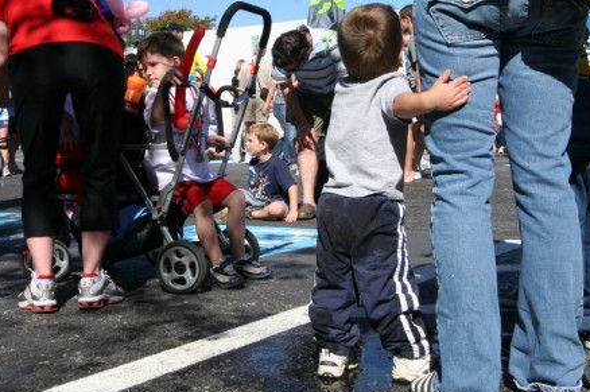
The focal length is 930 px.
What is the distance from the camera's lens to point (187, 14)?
192 feet

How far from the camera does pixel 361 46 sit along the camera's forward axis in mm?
3163

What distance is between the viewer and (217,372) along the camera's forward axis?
3114 millimetres

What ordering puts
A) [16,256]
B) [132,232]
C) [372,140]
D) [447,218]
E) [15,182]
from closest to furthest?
[447,218] < [372,140] < [132,232] < [16,256] < [15,182]

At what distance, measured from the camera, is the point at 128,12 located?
4.55 metres

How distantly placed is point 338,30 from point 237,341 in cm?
123

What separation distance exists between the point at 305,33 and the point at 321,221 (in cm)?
491

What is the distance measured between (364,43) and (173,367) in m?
1.28

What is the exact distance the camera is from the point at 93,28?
13.9ft

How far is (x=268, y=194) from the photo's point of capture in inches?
342

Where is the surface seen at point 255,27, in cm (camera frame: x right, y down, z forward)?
(-120, -509, 2819)

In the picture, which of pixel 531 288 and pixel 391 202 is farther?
pixel 391 202

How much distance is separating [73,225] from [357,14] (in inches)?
96.7

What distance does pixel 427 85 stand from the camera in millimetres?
2724

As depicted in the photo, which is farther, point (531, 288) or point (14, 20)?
point (14, 20)

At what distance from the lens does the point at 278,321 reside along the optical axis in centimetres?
393

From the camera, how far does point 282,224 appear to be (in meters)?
8.18

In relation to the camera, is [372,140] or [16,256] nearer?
[372,140]

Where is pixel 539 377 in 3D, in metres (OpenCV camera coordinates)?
(0.71, 0.53, 2.74)

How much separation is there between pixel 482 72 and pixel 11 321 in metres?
2.43

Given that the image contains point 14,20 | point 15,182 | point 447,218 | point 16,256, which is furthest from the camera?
point 15,182

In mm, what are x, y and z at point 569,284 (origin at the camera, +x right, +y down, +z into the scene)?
(783, 254, 2693)
